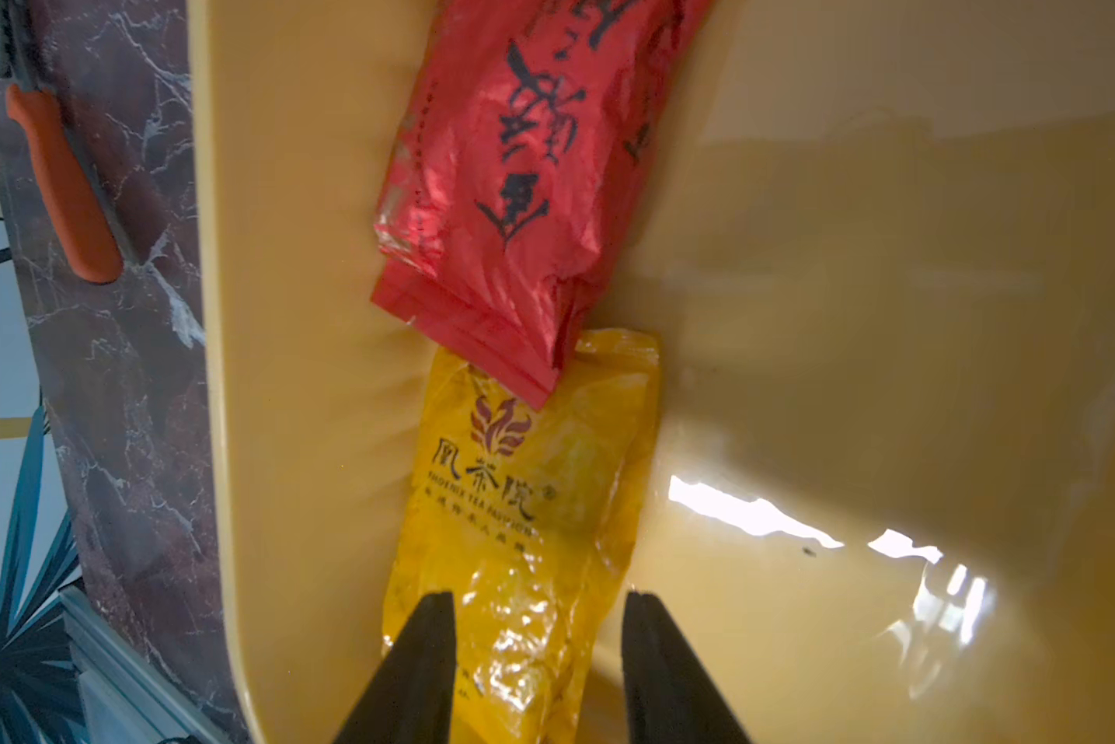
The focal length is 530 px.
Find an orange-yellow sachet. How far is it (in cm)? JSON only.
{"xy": [530, 508], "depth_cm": 11.3}
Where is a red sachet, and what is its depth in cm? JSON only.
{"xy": [530, 144], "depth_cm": 9.6}
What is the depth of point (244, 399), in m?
0.113
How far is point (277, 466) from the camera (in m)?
0.124
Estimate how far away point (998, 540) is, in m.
0.095
